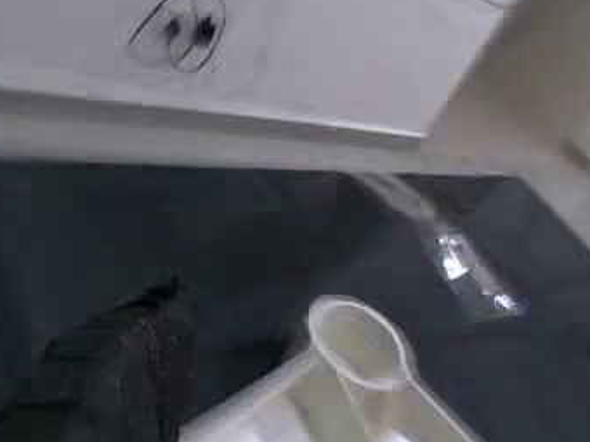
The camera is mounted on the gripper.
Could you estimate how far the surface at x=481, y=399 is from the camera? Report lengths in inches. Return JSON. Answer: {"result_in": 16.0}
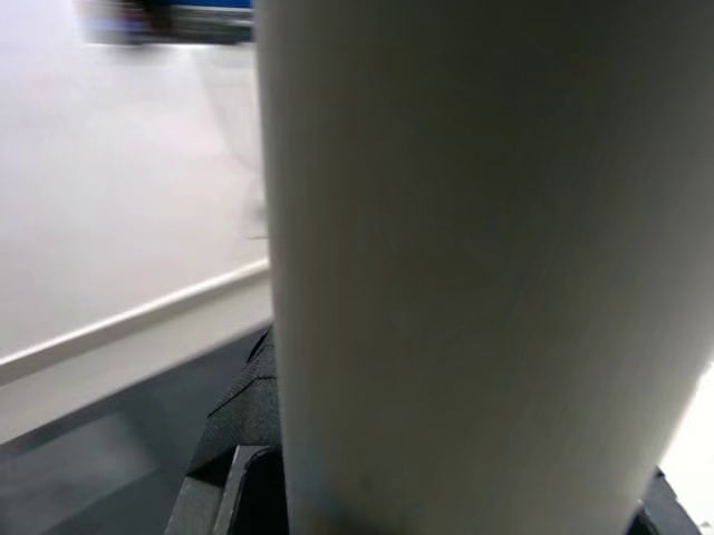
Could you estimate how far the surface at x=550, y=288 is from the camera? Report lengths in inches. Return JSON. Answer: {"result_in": 2.5}
